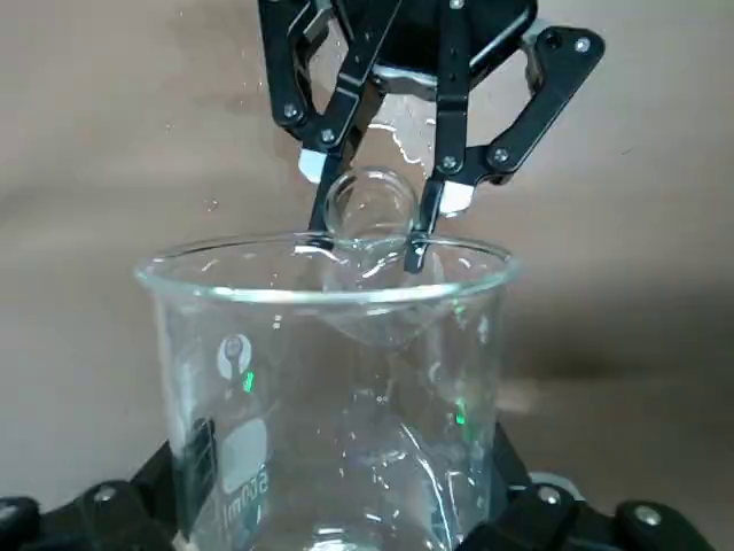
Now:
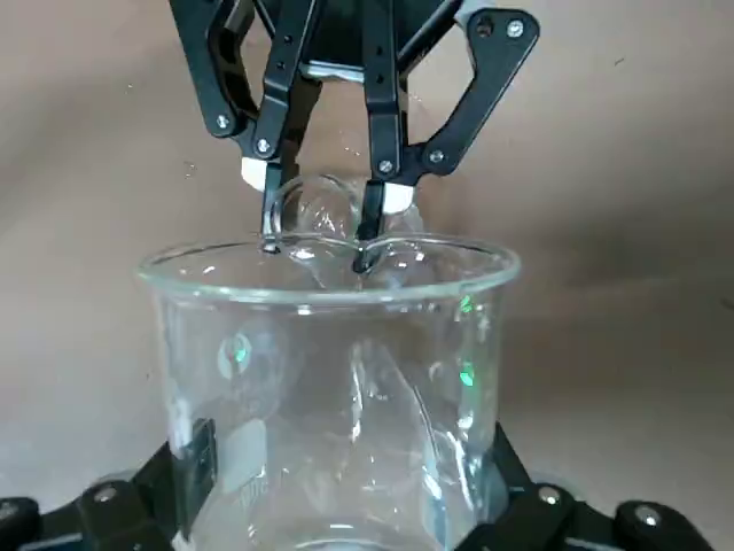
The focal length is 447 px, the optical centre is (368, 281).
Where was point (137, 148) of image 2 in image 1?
[164, 180]
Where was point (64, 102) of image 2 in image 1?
[101, 133]
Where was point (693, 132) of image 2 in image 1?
[697, 217]
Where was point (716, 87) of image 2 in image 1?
[713, 181]
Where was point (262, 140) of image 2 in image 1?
[327, 130]
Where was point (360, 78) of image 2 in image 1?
[432, 81]
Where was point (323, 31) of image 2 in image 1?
[401, 38]
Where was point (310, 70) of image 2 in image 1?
[382, 71]
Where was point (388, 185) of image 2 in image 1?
[448, 184]
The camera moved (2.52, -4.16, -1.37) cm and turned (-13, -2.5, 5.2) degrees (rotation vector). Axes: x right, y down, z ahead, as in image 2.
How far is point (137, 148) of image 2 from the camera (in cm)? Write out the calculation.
In image 1: (164, 180)
Lens distortion: small
Without the rotation = (164, 180) rotated by (13, 2.5, -5.2) degrees = (159, 89)
Shift in y = 89 − 148 = -59 px
Pixels from centre = 89 − 281 = -192 px
Depth = (focal length × move down − pixels from centre × move ahead) / shift = (447 × (-4.16) − (-192) × (-1.37)) / (-59) = (-1859.52 − 263.04) / (-59) = -2122.56 / (-59) = 36.0 cm
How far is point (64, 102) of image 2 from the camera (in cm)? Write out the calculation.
In image 1: (101, 133)
Lens distortion: small
Without the rotation = (101, 133) rotated by (13, 2.5, -5.2) degrees = (84, 43)
Shift in y = 43 − 102 = -59 px
Pixels from centre = 43 − 281 = -238 px
Depth = (focal length × move down − pixels from centre × move ahead) / shift = (447 × (-4.16) − (-238) × (-1.37)) / (-59) = (-1859.52 − 326.06) / (-59) = -2185.58 / (-59) = 37.0 cm
